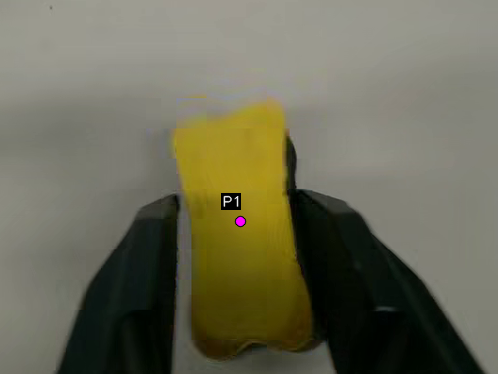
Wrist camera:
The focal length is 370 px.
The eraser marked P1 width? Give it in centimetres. About 2.5 cm.
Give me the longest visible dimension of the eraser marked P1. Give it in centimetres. About 5.6 cm.
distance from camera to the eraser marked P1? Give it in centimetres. About 8.8 cm.
